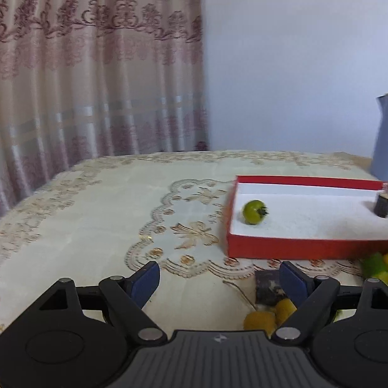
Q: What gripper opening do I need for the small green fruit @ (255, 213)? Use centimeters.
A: I'd put it at 3 cm.
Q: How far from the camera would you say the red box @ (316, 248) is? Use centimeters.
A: I'd estimate 25 cm.
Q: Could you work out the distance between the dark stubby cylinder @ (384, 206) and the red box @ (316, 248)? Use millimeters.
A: About 190 mm apart.
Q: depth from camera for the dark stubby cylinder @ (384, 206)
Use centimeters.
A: 33 cm, roughly.
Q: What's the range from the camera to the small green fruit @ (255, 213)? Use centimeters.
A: That's 32 cm.
